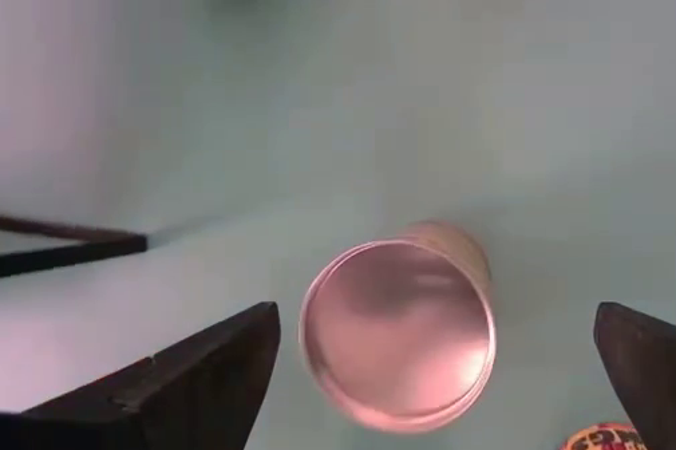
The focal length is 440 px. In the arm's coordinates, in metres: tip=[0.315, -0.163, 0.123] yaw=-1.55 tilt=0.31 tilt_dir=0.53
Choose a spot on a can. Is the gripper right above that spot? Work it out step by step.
Can: pixel (398, 340)
Where the gripper would land: (450, 284)
Offset right in the image ≈ -0.018 m
Offset up in the image ≈ -0.021 m
Image right, in the arm's axes = (cos(yaw), sin(yaw)) = (cos(-1.55), sin(-1.55)) = (0.021, -1.000)
Image up, in the arm's axes = (-sin(yaw), cos(yaw)) = (1.000, 0.021)
Move = offset right · image right + offset up · image up = -0.018 · (0.021, -1.000) + (-0.021) · (1.000, 0.021) = (-0.021, 0.018) m
Goal = tip + move = (0.315, -0.163) + (-0.021, 0.018) = (0.294, -0.145) m
Length of the move = √((-0.021)² + 0.018²) = 0.028 m
Lined up (within 0.02 m)? 0.028 ≥ 0.02, so no
